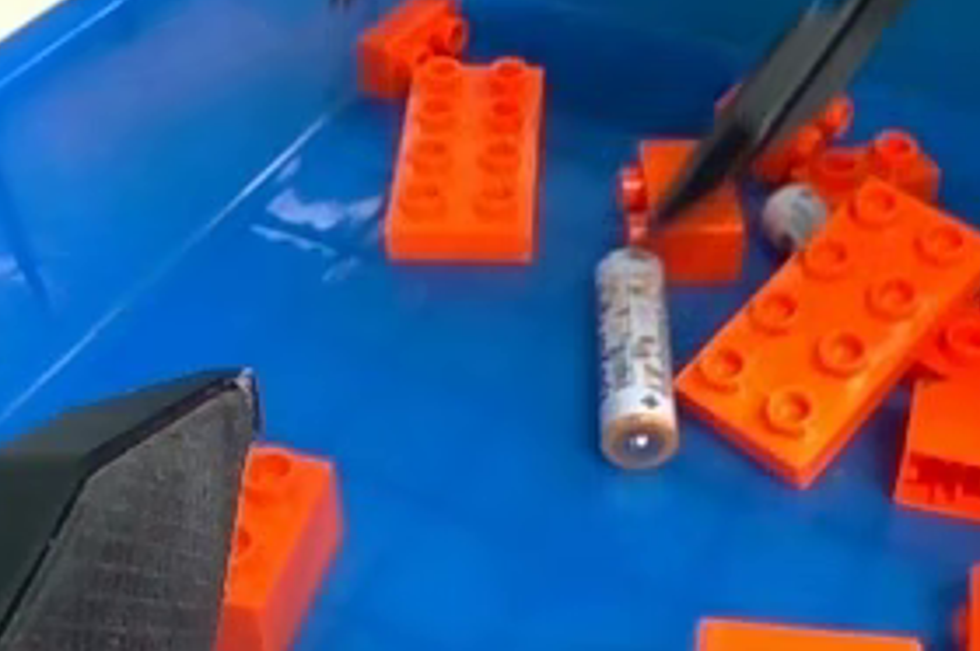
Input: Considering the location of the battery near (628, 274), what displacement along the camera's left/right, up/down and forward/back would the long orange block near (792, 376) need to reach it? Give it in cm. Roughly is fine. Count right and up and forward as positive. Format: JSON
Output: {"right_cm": -3, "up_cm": 2, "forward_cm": 2}
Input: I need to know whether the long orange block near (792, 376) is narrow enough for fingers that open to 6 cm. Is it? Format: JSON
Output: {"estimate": true}
